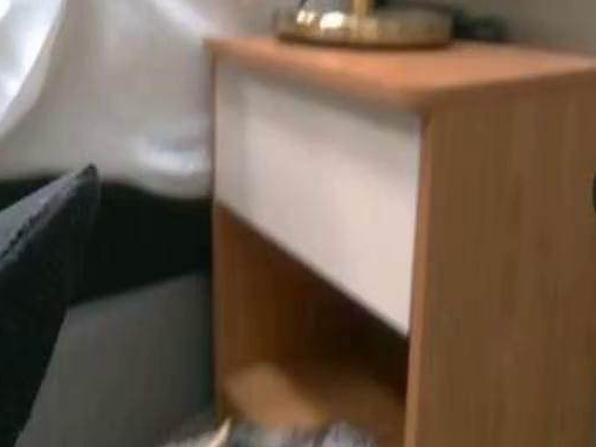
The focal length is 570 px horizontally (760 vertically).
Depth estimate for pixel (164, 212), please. Looks like 70.9 cm.
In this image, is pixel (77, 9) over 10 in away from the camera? Yes.
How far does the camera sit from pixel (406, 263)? Approximately 44.4 cm.
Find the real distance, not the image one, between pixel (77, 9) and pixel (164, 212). My estimate is 22.8 cm.
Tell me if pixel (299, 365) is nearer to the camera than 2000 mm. Yes.
